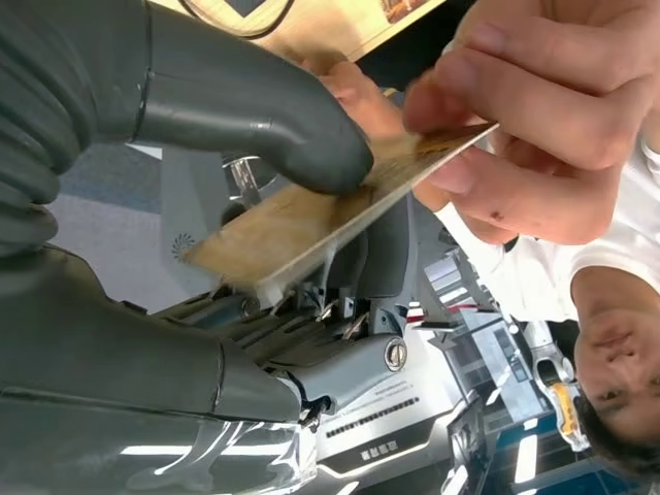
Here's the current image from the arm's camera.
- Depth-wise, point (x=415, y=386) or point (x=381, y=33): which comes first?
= point (x=381, y=33)
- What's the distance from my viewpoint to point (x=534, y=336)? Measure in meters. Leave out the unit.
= 1.56
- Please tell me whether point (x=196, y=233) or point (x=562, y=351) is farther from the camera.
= point (x=562, y=351)
